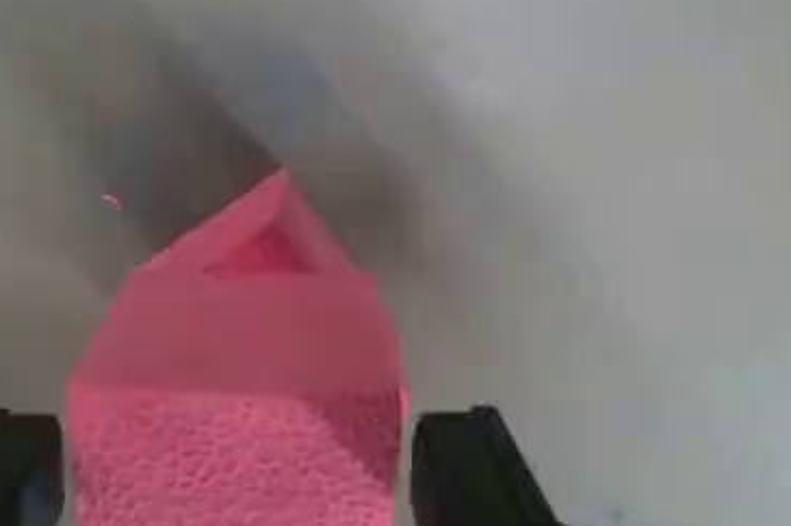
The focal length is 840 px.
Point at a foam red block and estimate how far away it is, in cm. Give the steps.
Position in the image: (239, 386)
Opposite edges: (67, 416), (401, 423)
Size in the image = √((401 - 67)² + (423 - 416)²) = 334 px
True size ≈ 5.9 cm
Depth = focal length · true size / size in the image = 840 · 5.9 / 334 = 14.8 cm
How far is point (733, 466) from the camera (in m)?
0.282
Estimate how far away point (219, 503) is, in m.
0.150
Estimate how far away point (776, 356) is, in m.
0.272
